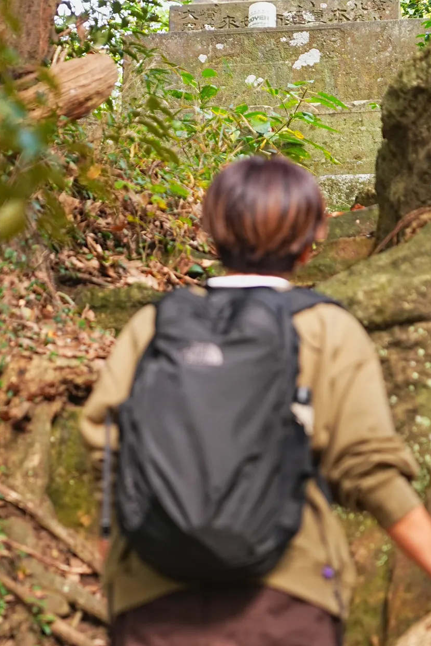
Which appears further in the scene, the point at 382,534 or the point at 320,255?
the point at 320,255

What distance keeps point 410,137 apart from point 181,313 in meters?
4.14

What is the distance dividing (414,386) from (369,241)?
9.01 ft

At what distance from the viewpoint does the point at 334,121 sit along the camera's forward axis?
9.04 metres

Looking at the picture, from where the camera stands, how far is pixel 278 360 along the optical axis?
248 centimetres

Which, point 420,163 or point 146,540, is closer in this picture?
point 146,540

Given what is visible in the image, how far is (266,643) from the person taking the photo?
2.50m

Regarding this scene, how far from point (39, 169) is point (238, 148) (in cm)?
550

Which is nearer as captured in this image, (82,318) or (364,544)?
(364,544)

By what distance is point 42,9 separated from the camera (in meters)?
5.90

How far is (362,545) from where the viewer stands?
158 inches

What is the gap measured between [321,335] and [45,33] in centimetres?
371

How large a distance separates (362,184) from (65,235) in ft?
10.8

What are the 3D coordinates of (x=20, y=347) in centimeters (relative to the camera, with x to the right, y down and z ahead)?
(-75, 9, 511)

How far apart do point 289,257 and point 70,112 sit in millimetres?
3273

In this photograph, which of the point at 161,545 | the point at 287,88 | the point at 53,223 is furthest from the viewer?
the point at 287,88

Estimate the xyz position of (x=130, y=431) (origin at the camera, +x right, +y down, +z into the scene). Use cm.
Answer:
(-16, 20, 248)

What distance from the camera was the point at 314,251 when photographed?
6936 millimetres

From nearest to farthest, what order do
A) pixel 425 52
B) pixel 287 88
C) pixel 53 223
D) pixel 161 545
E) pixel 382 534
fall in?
pixel 161 545 < pixel 382 534 < pixel 53 223 < pixel 425 52 < pixel 287 88

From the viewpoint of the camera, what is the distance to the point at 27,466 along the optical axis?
4.79 metres

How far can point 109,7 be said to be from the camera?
25.1ft

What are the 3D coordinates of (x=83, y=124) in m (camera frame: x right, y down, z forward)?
(-0.79, -1.18, 7.74)

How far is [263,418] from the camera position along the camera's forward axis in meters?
2.44
